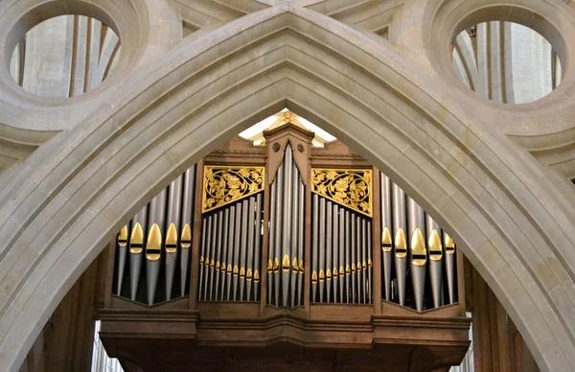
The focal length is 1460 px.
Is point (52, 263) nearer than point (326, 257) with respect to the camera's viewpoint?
Yes

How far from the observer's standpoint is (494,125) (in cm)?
1071

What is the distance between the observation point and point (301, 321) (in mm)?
13422

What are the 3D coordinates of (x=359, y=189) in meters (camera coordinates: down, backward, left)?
(0.03, -14.34, -0.71)

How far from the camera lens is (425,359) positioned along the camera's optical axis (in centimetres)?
1355

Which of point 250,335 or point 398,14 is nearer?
point 398,14

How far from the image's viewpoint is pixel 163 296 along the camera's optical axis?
13688mm

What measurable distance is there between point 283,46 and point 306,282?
3.25 metres

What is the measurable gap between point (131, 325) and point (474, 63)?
5426 mm

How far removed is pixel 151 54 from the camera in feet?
36.4

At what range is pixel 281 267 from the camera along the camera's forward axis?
13.9 meters

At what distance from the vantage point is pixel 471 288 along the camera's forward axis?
1416 cm

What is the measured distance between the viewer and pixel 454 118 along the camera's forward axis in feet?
35.0

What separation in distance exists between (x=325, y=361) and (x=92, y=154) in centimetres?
403

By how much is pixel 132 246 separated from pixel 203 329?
1.12 metres

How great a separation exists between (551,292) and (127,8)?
396 cm

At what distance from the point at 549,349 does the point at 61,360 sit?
5.29m

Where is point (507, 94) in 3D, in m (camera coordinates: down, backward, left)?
(-0.96, -15.38, -2.32)

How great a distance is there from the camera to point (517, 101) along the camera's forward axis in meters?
15.2

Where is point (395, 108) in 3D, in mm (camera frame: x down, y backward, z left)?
(-574, -10859, -802)
